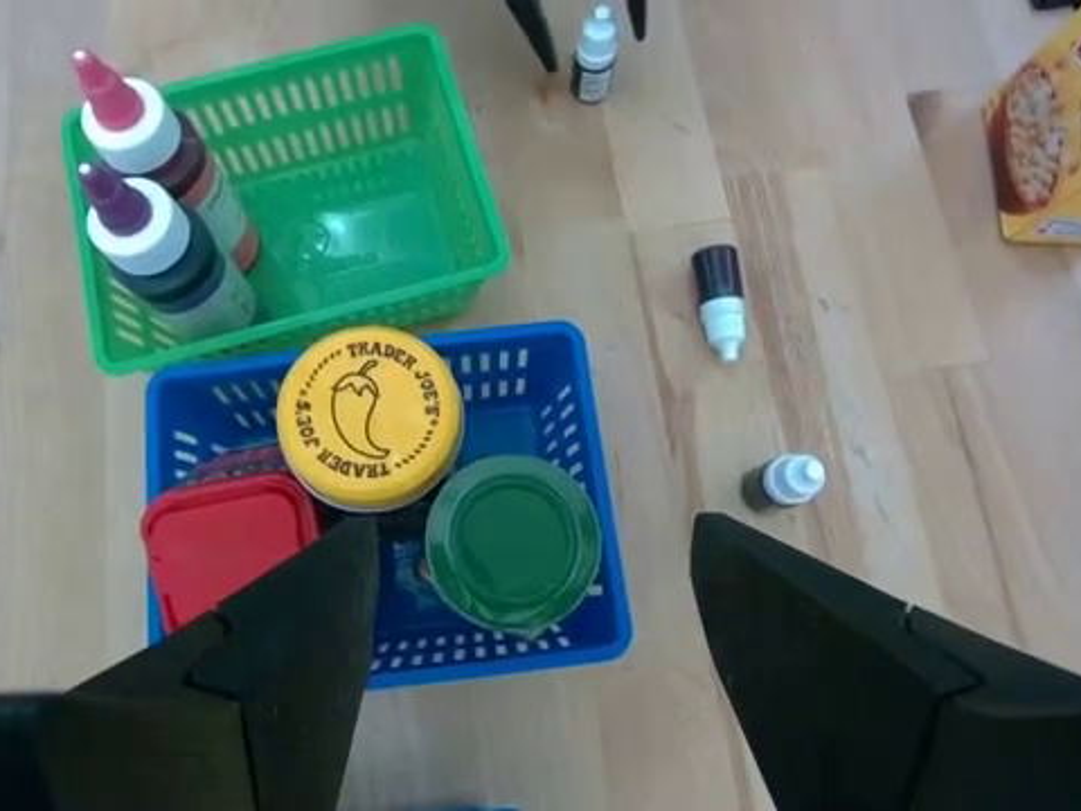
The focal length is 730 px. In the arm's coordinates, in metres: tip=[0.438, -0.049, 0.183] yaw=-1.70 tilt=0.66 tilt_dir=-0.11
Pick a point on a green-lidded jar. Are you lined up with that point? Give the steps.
Green-lidded jar: at (512, 541)
Going straight down, the gripper lands at: (510, 582)
Gap right in the picture ≈ 0.001 m
Gap up in the picture ≈ 0.010 m
Picture right, in the arm's axes = (cos(yaw), sin(yaw)) = (cos(-1.70), sin(-1.70)) = (-0.129, -0.992)
Picture up, in the arm's axes = (-sin(yaw), cos(yaw)) = (0.992, -0.129)
Move = gap right * picture right + gap up * picture up = 0.001 * (-0.129, -0.992) + 0.010 * (0.992, -0.129) = (0.010, -0.002) m
Goal = tip + move = (0.438, -0.049) + (0.010, -0.002) = (0.448, -0.051) m
Length of the move = sqrt(0.010^2 + (-0.002)^2) = 0.010 m
Lined up (within 0.02 m)? 0.010 < 0.02, so yes
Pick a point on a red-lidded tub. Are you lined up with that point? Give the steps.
Red-lidded tub: at (228, 553)
Going straight down, the gripper lands at: (510, 582)
Gap right in the picture ≈ -0.075 m
Gap up in the picture ≈ 0.009 m
Picture right, in the arm's axes = (cos(yaw), sin(yaw)) = (cos(-1.70), sin(-1.70)) = (-0.129, -0.992)
Picture up, in the arm's axes = (-sin(yaw), cos(yaw)) = (0.992, -0.129)
Move = gap right * picture right + gap up * picture up = -0.075 * (-0.129, -0.992) + 0.009 * (0.992, -0.129) = (0.019, 0.073) m
Goal = tip + move = (0.438, -0.049) + (0.019, 0.073) = (0.457, 0.024) m
Length of the move = sqrt(0.019^2 + 0.073^2) = 0.075 m
Lined up (within 0.02 m)? 0.075 >= 0.02, so no
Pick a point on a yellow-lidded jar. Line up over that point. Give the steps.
Yellow-lidded jar: at (374, 417)
Going straight down, the gripper lands at: (510, 582)
Gap right in the picture ≈ -0.035 m
Gap up in the picture ≈ 0.042 m
Picture right, in the arm's axes = (cos(yaw), sin(yaw)) = (cos(-1.70), sin(-1.70)) = (-0.129, -0.992)
Picture up, in the arm's axes = (-sin(yaw), cos(yaw)) = (0.992, -0.129)
Move = gap right * picture right + gap up * picture up = -0.035 * (-0.129, -0.992) + 0.042 * (0.992, -0.129) = (0.046, 0.029) m
Goal = tip + move = (0.438, -0.049) + (0.046, 0.029) = (0.484, -0.020) m
Length of the move = sqrt(0.046^2 + 0.029^2) = 0.054 m
Lined up before the move (within 0.02 m)? 0.054 >= 0.02, so no
